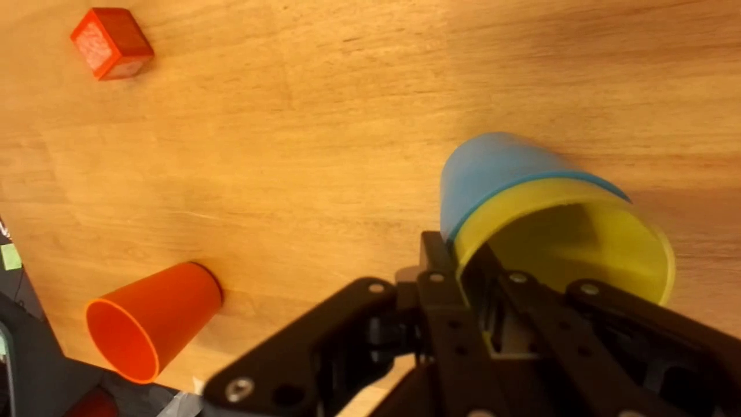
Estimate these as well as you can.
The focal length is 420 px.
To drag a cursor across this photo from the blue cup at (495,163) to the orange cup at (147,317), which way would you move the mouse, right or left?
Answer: Left.
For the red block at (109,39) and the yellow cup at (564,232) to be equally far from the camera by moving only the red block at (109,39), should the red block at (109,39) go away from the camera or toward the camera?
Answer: Toward the camera.
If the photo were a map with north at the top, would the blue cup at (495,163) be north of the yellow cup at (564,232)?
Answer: Yes.
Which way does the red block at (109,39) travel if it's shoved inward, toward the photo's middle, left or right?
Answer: Right.
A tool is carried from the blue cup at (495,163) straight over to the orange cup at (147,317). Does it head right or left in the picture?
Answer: Left.
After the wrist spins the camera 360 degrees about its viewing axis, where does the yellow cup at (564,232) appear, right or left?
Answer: Right.
